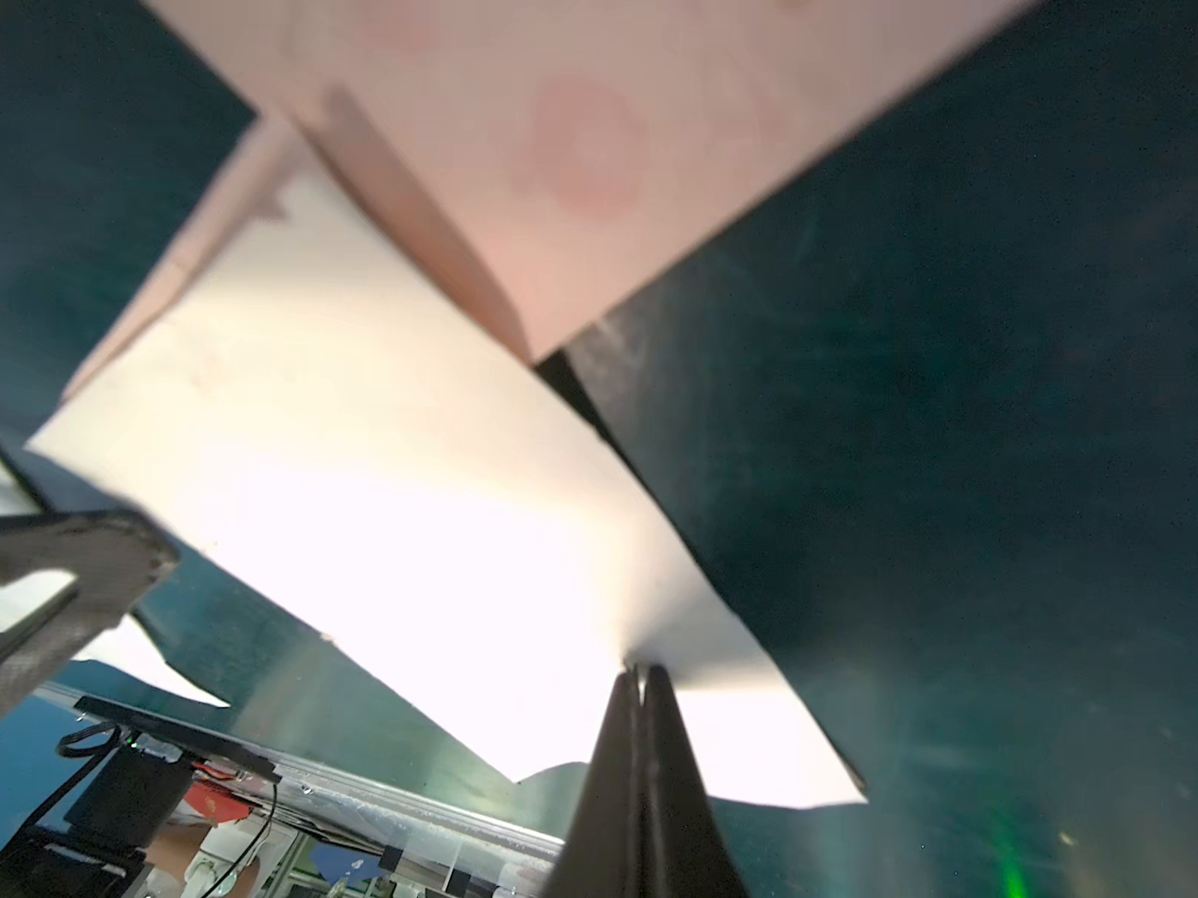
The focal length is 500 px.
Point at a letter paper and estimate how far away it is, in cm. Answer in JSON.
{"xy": [418, 545], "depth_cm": 8.5}
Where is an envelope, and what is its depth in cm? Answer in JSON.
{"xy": [581, 156], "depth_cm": 3.9}
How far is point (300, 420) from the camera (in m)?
0.07
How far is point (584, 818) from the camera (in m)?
0.06
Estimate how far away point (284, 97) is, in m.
0.04
